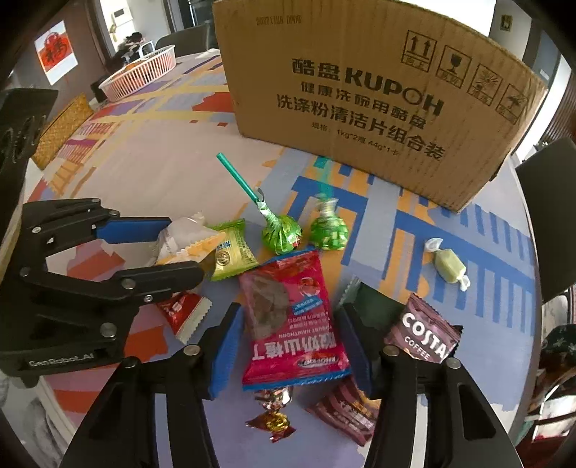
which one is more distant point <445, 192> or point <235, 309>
point <445, 192>
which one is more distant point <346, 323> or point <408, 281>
point <408, 281>
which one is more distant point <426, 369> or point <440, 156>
point <440, 156>
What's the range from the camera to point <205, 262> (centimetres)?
13 cm
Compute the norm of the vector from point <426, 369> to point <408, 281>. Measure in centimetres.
8 cm
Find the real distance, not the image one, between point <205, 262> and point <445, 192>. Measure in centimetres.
19 cm
